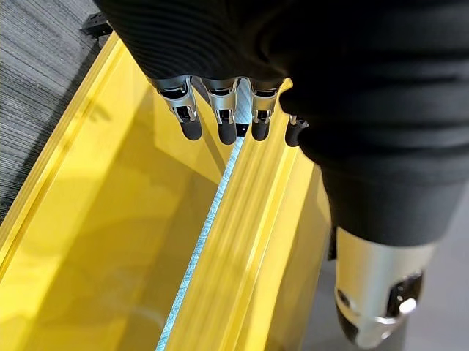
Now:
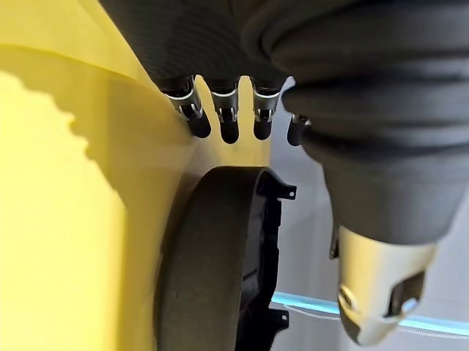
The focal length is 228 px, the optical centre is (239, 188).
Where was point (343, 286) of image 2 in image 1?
on the gripper
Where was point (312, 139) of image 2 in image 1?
on the gripper
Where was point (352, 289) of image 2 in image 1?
on the gripper
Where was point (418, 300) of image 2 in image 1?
on the gripper
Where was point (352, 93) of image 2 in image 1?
on the gripper
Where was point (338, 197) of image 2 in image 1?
on the gripper
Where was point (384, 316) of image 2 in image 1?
on the gripper
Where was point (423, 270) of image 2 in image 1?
on the gripper
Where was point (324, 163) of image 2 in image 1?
on the gripper
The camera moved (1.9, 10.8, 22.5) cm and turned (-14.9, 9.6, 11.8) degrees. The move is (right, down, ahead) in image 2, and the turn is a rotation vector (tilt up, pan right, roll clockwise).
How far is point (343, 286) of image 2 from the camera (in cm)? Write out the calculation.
Match in image 1: it moves with the camera, so can't triangulate
Estimated depth ≈ 7.7 cm
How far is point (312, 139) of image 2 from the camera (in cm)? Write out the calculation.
Match in image 1: it moves with the camera, so can't triangulate
Estimated depth ≈ 6.4 cm
